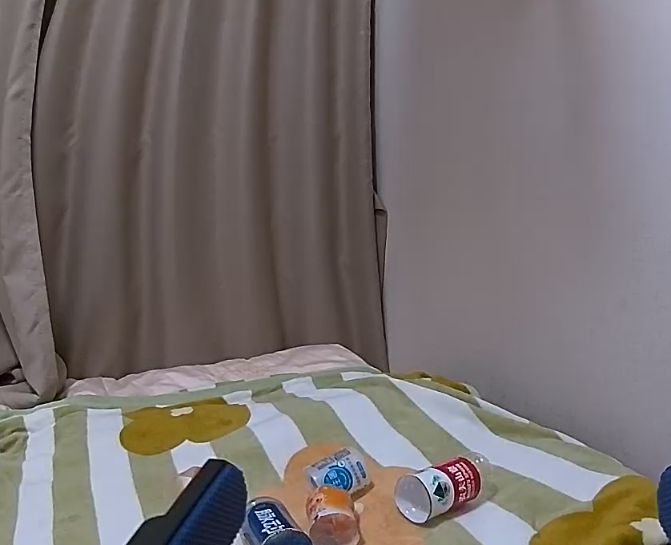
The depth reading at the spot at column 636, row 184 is 27 inches.
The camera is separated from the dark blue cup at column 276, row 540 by 19 inches.
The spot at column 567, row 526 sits 18 inches from the camera.
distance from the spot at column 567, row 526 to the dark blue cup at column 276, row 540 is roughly 13 inches
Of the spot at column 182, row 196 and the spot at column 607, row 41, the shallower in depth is the spot at column 607, row 41.
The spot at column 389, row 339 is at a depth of 56 inches.
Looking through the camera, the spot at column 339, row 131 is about 55 inches away.
